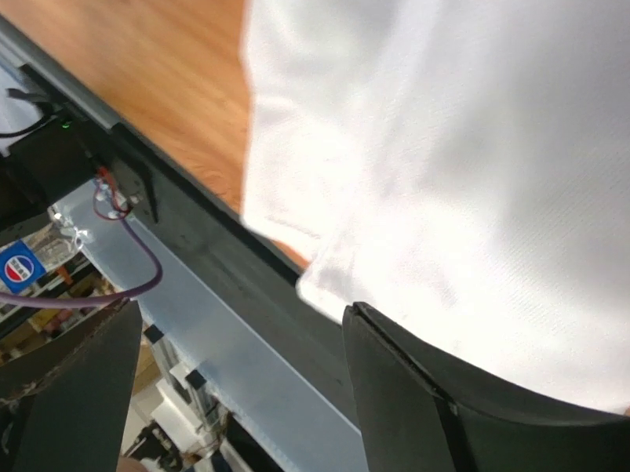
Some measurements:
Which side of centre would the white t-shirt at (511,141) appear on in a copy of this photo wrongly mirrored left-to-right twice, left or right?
right
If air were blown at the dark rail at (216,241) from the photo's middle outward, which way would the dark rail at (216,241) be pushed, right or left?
left
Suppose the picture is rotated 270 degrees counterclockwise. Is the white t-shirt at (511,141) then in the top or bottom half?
bottom
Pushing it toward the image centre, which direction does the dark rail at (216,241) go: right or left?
right
